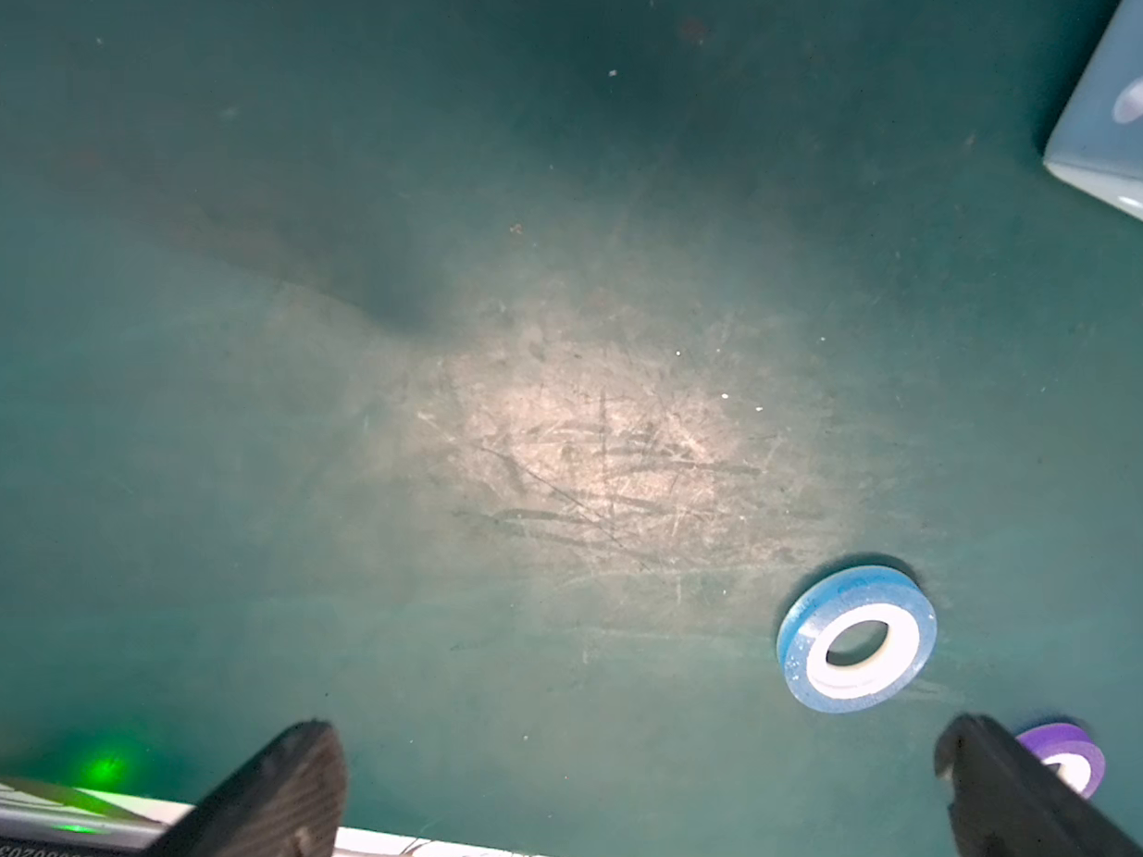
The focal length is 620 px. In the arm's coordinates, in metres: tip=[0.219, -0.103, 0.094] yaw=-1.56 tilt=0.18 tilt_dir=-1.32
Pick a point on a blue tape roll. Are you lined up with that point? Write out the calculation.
Blue tape roll: at (871, 593)
Where the gripper would land: (595, 429)
Error right in the picture ~ 0.086 m
Error up in the picture ~ -0.063 m
Picture right, in the arm's axes = (cos(yaw), sin(yaw)) = (cos(-1.56), sin(-1.56)) = (0.011, -1.000)
Picture up, in the arm's axes = (-sin(yaw), cos(yaw)) = (1.000, 0.011)
Move = error right * picture right + error up * picture up = 0.086 * (0.011, -1.000) + (-0.063) * (1.000, 0.011) = (-0.062, -0.087) m
New position = tip + move = (0.219, -0.103) + (-0.062, -0.087) = (0.157, -0.190) m
Length of the move = sqrt((-0.062)**2 + (-0.087)**2) = 0.107 m
Lined up (within 0.02 m)? 0.107 >= 0.02, so no
